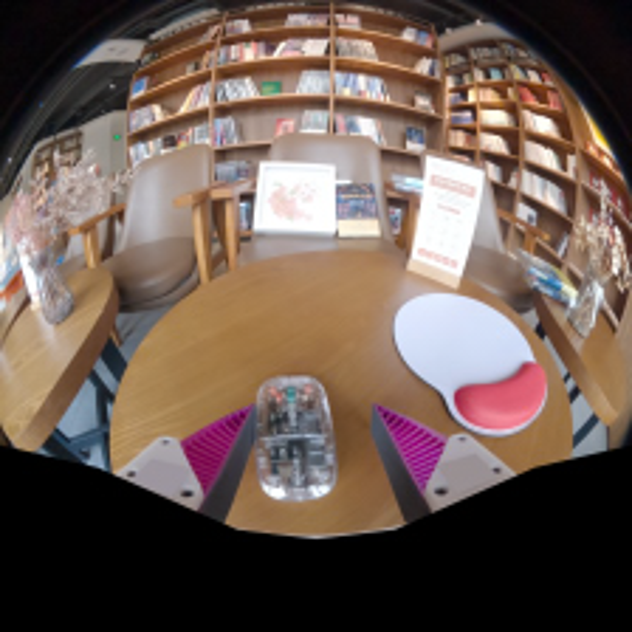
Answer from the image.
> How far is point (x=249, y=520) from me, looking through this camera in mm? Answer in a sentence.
Measured from the camera, point (x=249, y=520) is 128 mm away.
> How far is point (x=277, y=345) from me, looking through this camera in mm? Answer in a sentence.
Measured from the camera, point (x=277, y=345) is 278 mm away.
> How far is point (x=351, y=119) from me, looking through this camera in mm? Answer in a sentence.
Measured from the camera, point (x=351, y=119) is 1345 mm away.
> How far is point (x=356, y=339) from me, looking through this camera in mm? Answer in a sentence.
Measured from the camera, point (x=356, y=339) is 291 mm away.
